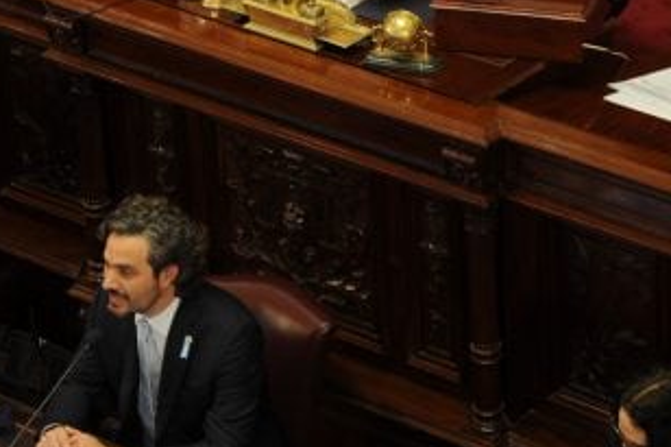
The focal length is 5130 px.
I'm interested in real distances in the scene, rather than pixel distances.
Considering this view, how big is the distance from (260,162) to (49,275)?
72.7 inches

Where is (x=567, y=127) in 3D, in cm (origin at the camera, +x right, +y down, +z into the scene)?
(48, -20, 1069)

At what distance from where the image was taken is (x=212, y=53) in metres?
11.4

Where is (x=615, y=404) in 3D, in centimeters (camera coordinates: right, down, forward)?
(59, 38, 1091)

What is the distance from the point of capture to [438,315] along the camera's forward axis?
1134 cm

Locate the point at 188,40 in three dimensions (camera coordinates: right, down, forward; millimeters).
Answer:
(-331, -412, 11545)

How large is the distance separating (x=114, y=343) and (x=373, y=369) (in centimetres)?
113

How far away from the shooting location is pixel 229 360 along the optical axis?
10.4 m

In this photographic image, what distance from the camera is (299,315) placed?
1070 centimetres

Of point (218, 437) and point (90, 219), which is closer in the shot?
point (218, 437)

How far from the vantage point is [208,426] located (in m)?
10.5

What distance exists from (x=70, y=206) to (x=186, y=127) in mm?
1169

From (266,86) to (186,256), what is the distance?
0.99 metres

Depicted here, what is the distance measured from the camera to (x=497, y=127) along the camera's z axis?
10.7 metres

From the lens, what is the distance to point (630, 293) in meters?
10.8

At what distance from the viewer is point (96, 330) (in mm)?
10868

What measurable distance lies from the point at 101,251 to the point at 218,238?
43 centimetres

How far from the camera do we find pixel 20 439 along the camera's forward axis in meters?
10.8

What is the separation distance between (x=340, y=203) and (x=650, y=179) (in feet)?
4.28
